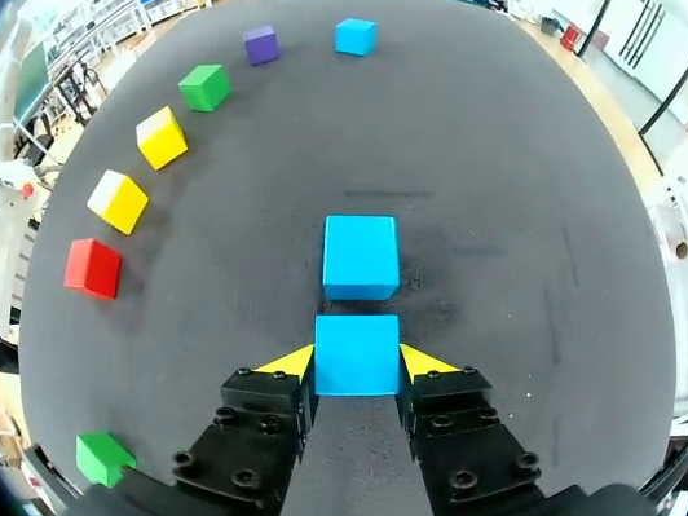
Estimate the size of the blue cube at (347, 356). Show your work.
Physical size ~ 3.0 cm
Opposite edges: (314, 356), (400, 356)
Size in pixels = 400 - 314 = 86 px
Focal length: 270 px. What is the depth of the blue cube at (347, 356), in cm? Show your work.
Depth = focal length * physical size / size in pixels = 270 * 3.0 / 86 = 9.4 cm
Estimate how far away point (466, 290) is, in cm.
13.5
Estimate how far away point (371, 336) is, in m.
0.10
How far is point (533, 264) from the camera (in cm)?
14.4
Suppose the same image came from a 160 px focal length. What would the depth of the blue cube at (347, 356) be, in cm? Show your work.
Depth = focal length * physical size / size in pixels = 160 * 3.0 / 86 = 5.6 cm
